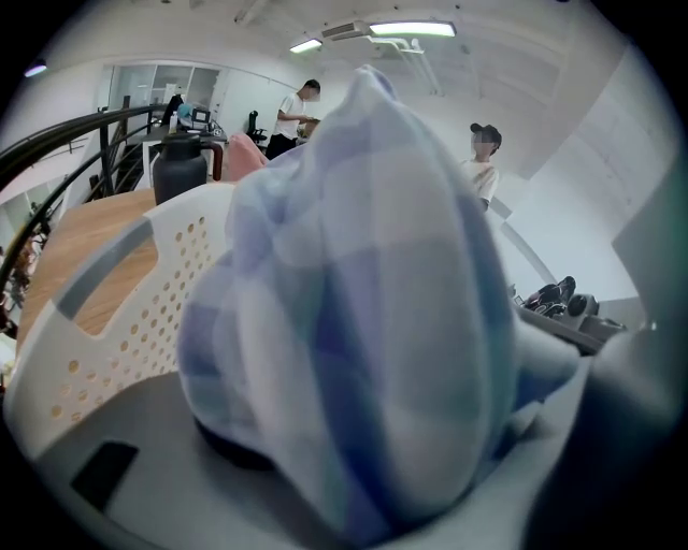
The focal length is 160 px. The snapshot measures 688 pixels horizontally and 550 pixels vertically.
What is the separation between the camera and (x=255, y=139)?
11.052 ft

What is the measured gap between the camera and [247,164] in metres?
0.802
